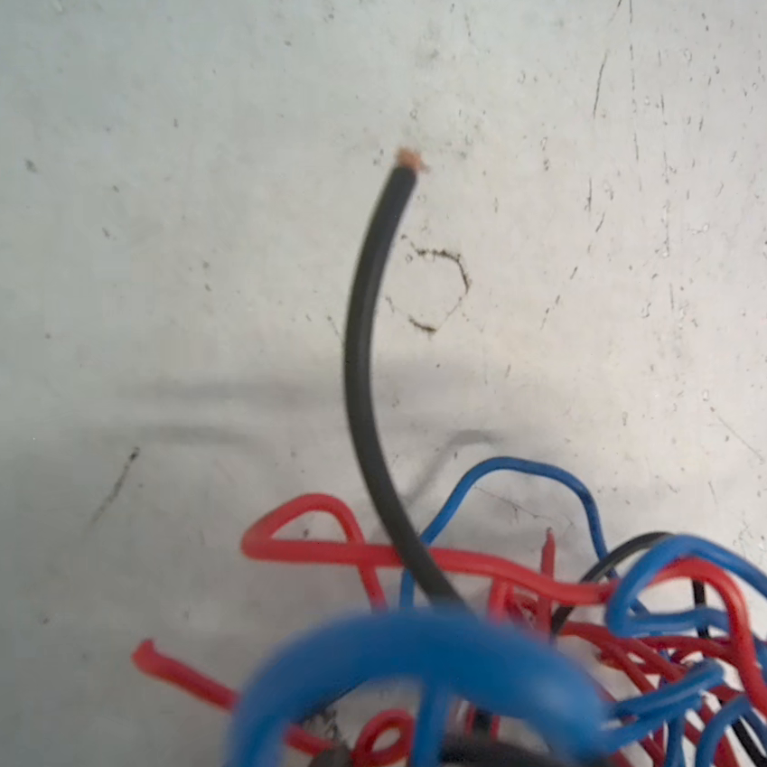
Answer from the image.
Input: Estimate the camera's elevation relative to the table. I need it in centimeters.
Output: 11.8 cm
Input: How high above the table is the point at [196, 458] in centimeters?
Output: 0.0 cm
